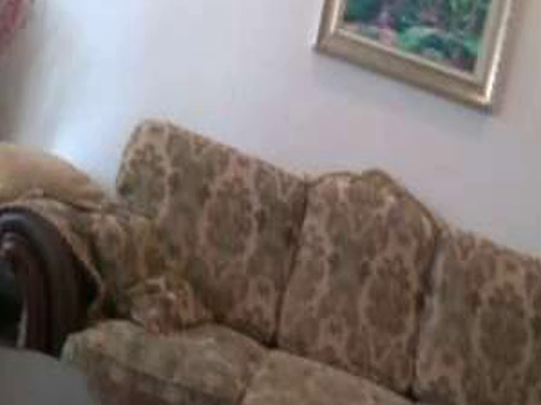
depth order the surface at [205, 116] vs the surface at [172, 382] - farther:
The surface at [205, 116]
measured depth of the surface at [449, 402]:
2.12 m
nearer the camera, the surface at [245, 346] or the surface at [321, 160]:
The surface at [245, 346]
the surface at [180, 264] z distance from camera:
2.29 m
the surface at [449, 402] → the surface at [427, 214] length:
0.58 m
